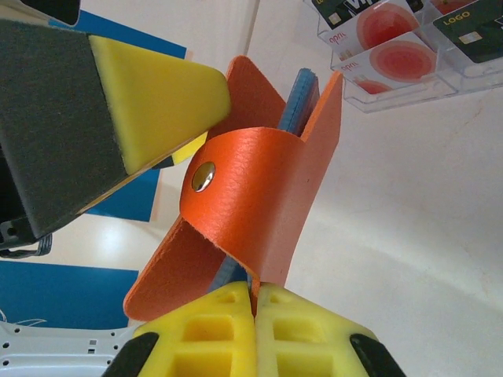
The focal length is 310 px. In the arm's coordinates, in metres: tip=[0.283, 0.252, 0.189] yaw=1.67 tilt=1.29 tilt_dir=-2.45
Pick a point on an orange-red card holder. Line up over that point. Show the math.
Orange-red card holder: at (251, 213)
Going straight down, the gripper lands: right of the image
Error right in the image ≈ 0.022 m (measured in the arm's xy plane; from this camera angle, the point appears left of the landing spot)
Error up in the image ≈ 0.018 m
Image right, in the arm's axes = (cos(yaw), sin(yaw)) = (cos(1.67), sin(1.67)) = (-0.099, 0.995)
Image up, in the arm's axes = (-sin(yaw), cos(yaw)) = (-0.995, -0.099)
Move = error right · image right + error up · image up = 0.022 · (-0.099, 0.995) + 0.018 · (-0.995, -0.099) = (-0.020, 0.020) m
Goal = tip + move = (0.283, 0.252) + (-0.020, 0.020) = (0.263, 0.272) m
Distance to move = √((-0.020)² + 0.020²) = 0.028 m
Already lined up (within 0.02 m)? 0.028 ≥ 0.02, so no
